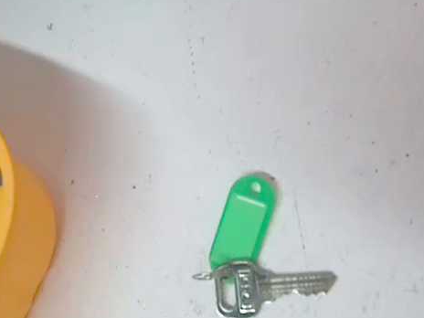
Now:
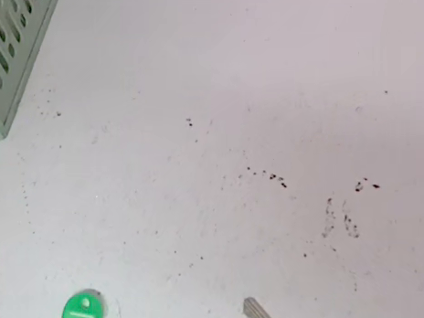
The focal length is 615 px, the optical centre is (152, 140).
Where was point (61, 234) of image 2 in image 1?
[232, 102]
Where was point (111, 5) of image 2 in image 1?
out of view
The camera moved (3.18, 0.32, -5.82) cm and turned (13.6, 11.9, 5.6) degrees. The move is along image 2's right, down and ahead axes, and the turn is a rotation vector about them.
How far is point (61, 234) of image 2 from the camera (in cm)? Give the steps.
Match in image 1: (232, 102)
Lens distortion: small, but non-square pixels can throw off triangulation
Depth ~ 37.1 cm
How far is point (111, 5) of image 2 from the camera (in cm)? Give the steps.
Match in image 1: out of view, so can't triangulate
Depth ~ 45.5 cm
